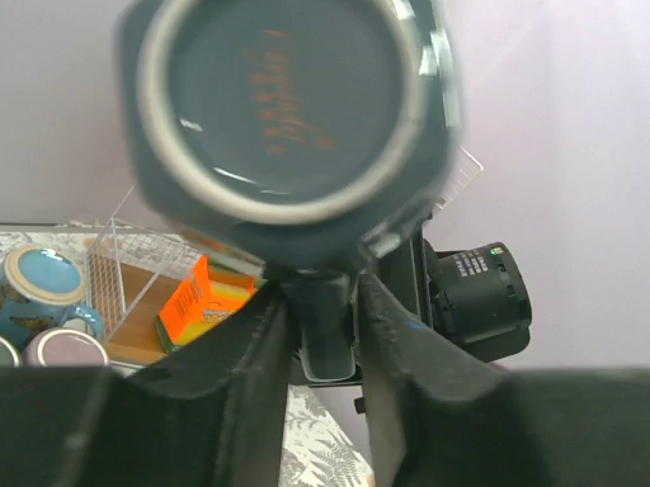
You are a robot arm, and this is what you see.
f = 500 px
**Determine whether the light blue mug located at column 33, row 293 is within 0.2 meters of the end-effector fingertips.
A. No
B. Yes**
A

